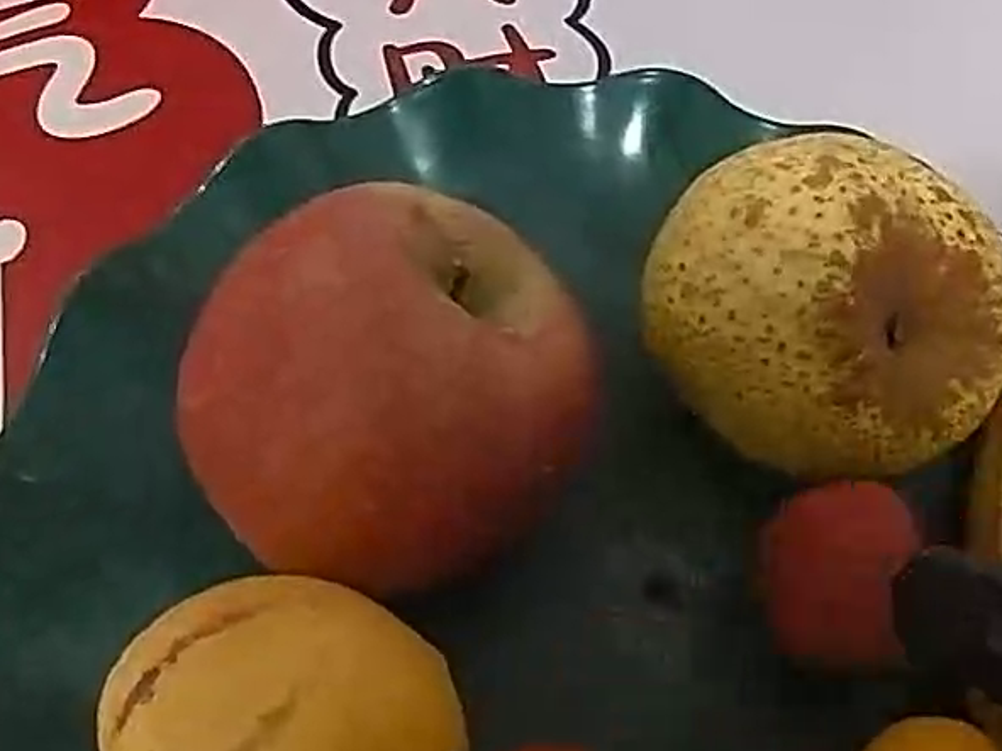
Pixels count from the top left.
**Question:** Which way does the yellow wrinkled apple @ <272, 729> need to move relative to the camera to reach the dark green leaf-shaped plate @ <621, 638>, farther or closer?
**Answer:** Farther.

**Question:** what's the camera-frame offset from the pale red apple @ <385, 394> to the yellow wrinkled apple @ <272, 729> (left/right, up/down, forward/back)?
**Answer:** 10 millimetres to the left, 42 millimetres down, 20 millimetres back.

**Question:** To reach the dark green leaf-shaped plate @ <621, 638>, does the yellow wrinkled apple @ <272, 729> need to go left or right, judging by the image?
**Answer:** Right.

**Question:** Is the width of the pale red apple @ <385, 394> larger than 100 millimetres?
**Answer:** Nope.

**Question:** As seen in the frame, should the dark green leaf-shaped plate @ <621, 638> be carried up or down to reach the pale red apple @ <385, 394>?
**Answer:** Up.

